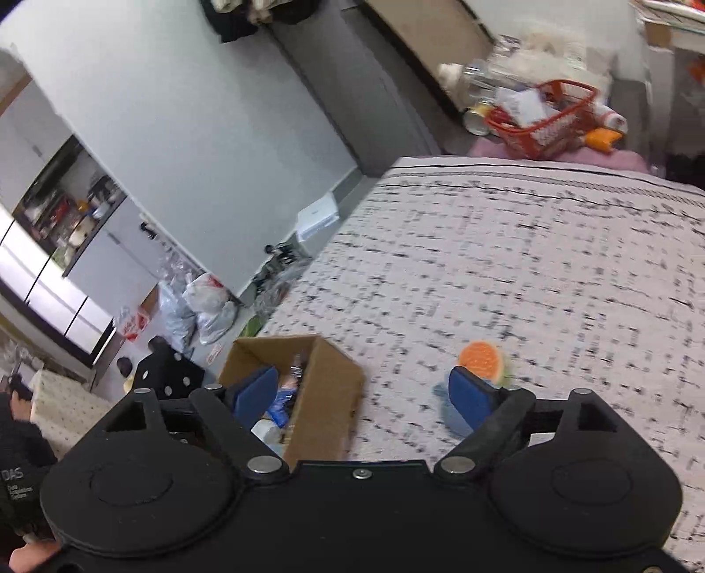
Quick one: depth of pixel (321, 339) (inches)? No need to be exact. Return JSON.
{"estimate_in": 13}
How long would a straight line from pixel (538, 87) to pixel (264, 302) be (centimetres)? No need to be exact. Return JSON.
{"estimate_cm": 115}
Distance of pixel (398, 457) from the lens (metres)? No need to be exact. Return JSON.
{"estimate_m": 0.30}
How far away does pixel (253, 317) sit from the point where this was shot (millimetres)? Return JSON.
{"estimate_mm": 1404}
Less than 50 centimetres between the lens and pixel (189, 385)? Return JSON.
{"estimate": false}
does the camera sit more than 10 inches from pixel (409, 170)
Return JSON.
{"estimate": true}
